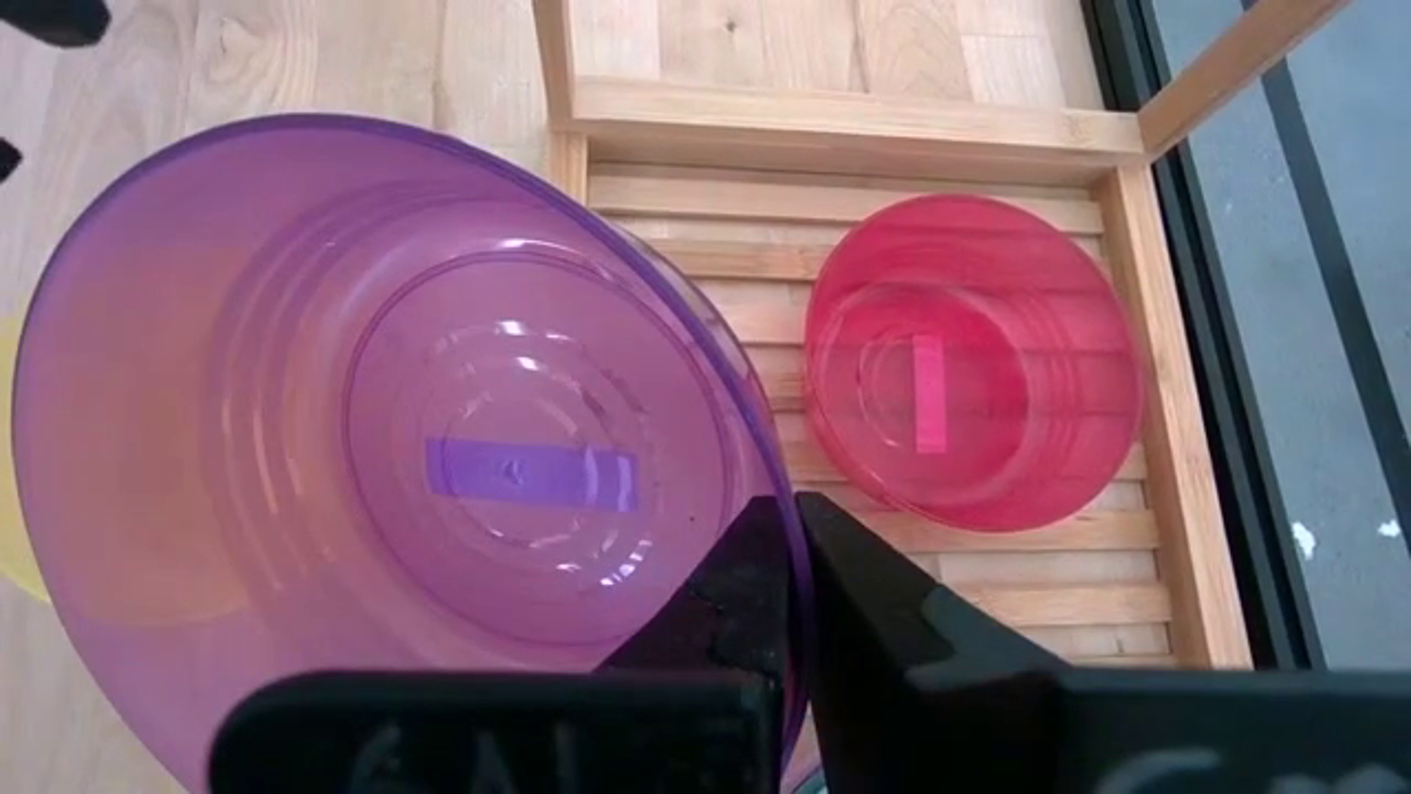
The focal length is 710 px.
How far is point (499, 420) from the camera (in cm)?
13.4
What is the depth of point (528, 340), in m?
0.130
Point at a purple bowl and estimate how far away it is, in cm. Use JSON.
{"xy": [400, 448], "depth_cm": 13.8}
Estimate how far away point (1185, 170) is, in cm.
30.5
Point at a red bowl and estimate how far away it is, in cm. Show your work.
Position in the image: (973, 373)
Edges: (805, 363), (1136, 363)
Apparent span = 1136 - 805 = 331 px
Actual span ≈ 12.0 cm
Distance = focal length * actual span / apparent span = 710 * 12.0 / 331 = 25.7 cm
